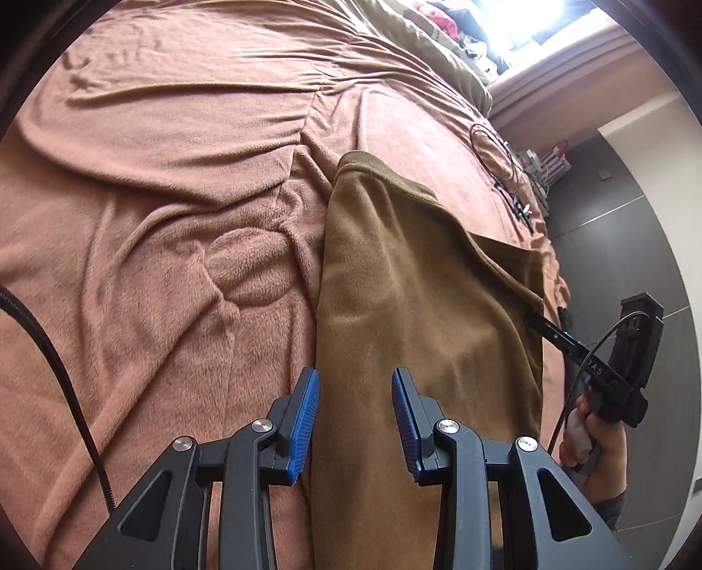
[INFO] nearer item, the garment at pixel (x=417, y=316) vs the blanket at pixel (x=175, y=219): blanket
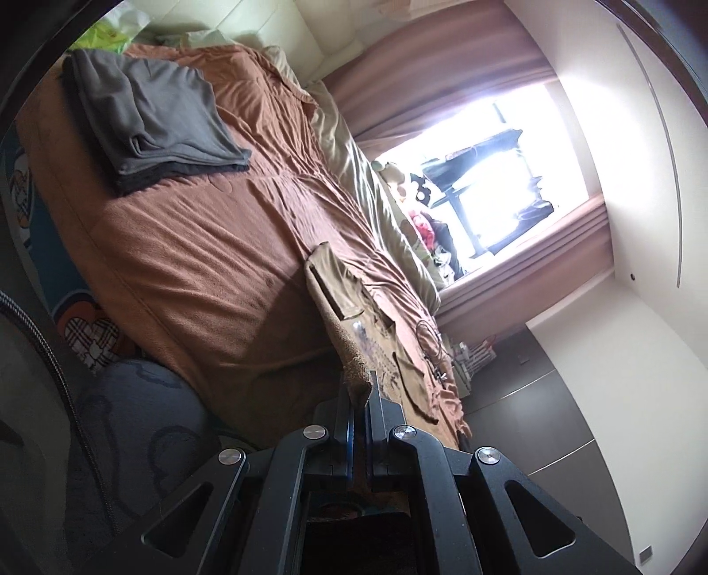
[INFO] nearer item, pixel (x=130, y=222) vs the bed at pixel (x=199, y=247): pixel (x=130, y=222)
